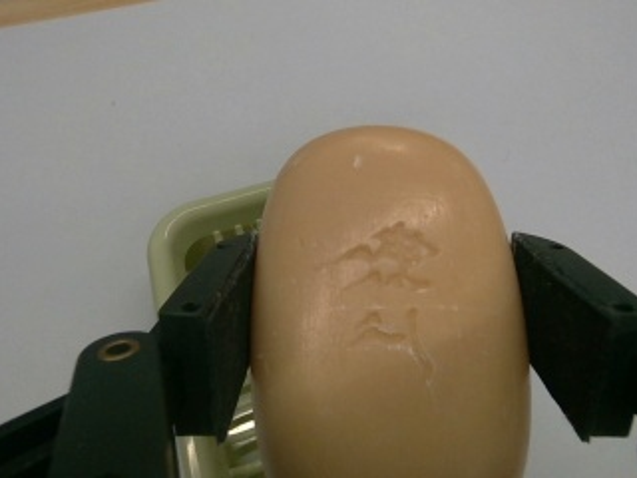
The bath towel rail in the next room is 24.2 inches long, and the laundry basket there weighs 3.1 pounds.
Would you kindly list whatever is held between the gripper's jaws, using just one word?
Soap
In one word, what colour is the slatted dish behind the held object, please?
Green
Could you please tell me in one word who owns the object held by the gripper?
Unknown
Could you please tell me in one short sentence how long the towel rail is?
The towel rail is 24.2 inches long.
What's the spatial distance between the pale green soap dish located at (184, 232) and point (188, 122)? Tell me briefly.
3.7 inches or so.
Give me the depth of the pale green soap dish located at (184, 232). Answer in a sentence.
It's roughly 6.7 inches from the lens.
